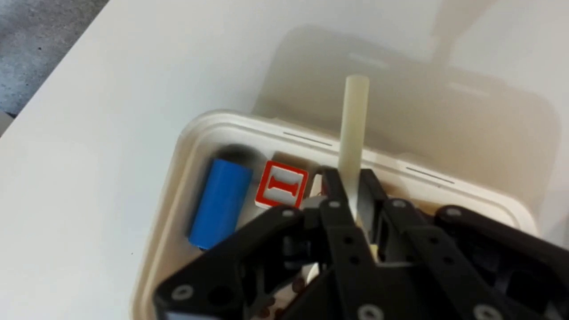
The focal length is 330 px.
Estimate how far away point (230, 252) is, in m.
0.099
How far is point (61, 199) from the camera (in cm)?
24.7
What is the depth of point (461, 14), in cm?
27.1
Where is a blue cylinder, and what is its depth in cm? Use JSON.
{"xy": [221, 202], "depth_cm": 22.0}
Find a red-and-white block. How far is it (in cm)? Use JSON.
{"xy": [281, 185], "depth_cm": 22.3}
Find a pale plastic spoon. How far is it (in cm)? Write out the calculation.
Pixel: (354, 111)
Endpoints: (339, 146), (362, 148)
Size in pixels = √((362 − 339)² + (148 − 146)²) = 23 px
True size ≈ 1.2 cm
Distance = focal length × true size ÷ size in pixels = 330 × 1.2 ÷ 23 = 17.2 cm
